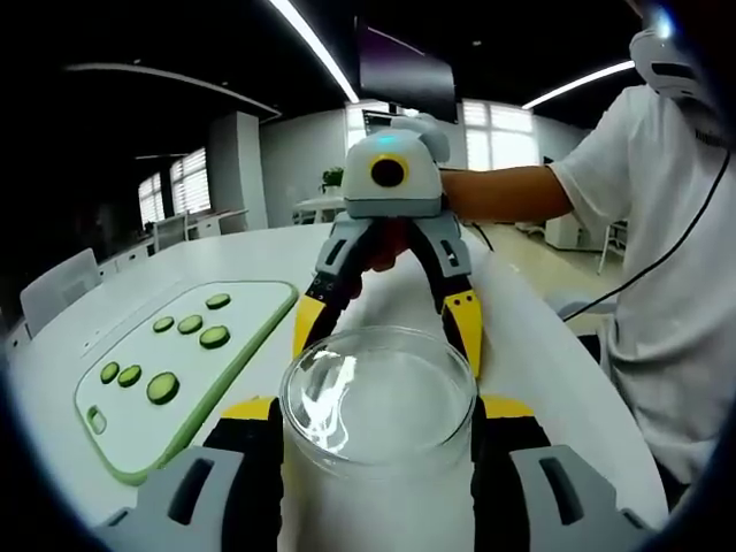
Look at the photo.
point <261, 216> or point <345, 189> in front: point <345, 189>
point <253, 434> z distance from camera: 69 millimeters
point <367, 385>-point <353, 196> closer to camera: point <367, 385>
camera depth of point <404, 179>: 160 millimeters
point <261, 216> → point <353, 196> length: 4533 millimeters
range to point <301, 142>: 4147 millimeters
